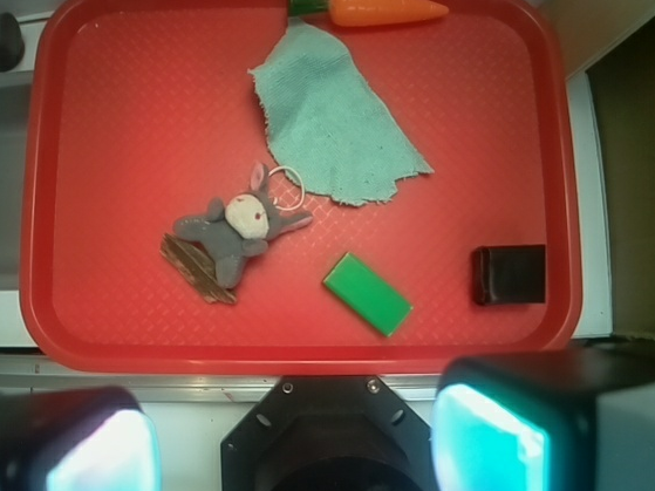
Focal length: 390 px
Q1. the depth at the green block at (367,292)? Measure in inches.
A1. 10.6

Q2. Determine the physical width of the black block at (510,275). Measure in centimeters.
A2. 5.1

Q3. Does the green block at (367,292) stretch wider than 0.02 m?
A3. Yes

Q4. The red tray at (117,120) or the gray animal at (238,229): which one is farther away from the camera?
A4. red tray

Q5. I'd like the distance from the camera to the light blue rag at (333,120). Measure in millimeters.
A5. 286

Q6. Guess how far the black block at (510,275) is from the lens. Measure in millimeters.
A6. 267

